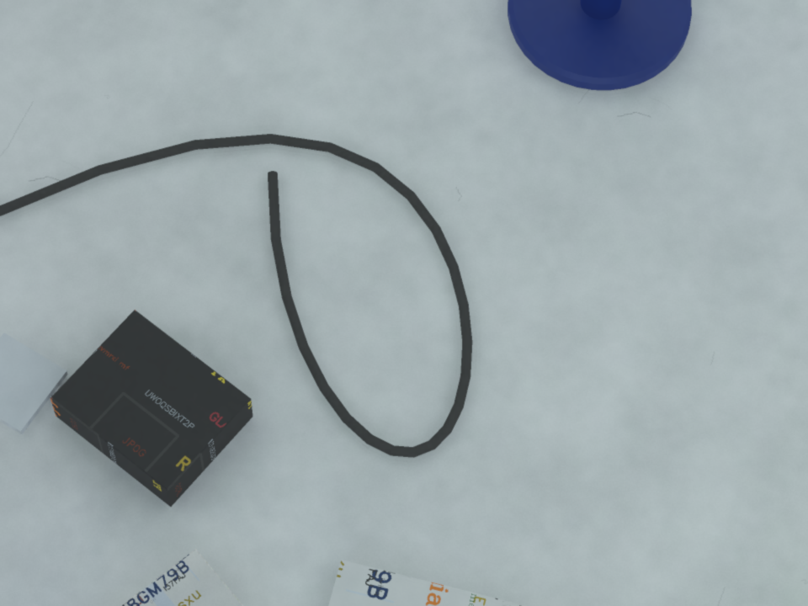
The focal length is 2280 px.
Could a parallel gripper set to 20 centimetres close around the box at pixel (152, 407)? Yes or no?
yes
